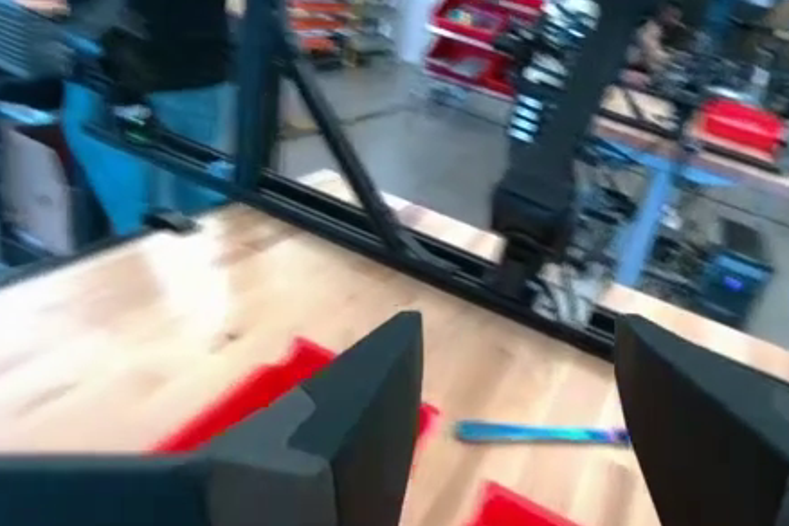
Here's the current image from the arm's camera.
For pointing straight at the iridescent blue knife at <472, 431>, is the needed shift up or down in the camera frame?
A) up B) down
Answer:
B
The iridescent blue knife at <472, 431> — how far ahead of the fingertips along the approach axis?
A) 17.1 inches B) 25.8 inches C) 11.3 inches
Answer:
C
